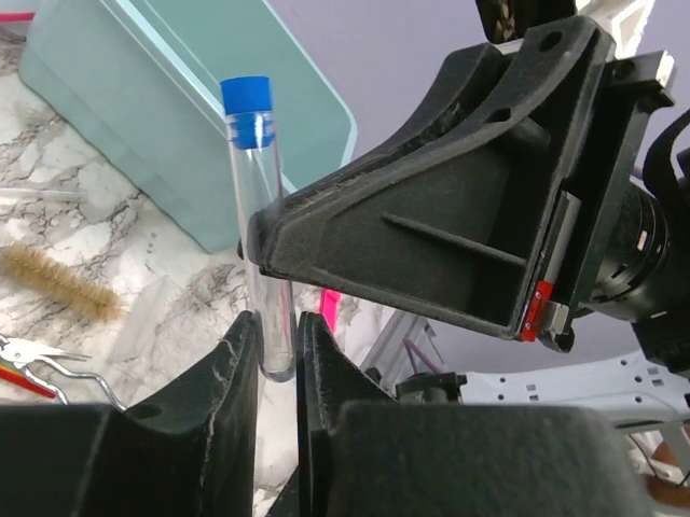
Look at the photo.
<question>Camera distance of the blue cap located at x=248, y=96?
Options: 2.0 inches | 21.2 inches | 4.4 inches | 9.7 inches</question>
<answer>4.4 inches</answer>
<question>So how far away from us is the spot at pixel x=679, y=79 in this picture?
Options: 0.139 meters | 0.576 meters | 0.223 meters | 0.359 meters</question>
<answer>0.576 meters</answer>
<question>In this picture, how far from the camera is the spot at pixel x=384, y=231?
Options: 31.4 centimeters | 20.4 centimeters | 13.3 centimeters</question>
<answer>13.3 centimeters</answer>
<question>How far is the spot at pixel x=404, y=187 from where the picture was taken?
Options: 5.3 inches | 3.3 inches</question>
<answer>5.3 inches</answer>
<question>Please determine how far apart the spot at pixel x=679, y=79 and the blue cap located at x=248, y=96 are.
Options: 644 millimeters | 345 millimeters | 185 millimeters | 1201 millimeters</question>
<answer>644 millimeters</answer>
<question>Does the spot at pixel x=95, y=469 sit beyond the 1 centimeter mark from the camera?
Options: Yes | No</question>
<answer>Yes</answer>
